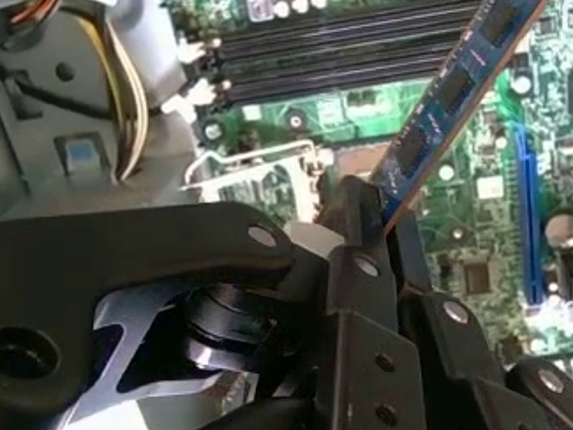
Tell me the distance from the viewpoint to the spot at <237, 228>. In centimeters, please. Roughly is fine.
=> The spot at <237, 228> sits about 11 cm away.
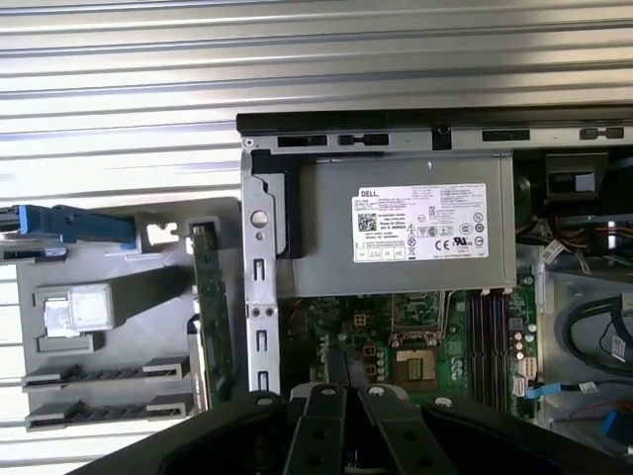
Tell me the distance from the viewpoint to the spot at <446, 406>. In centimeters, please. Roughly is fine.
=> The spot at <446, 406> sits about 11 cm away.
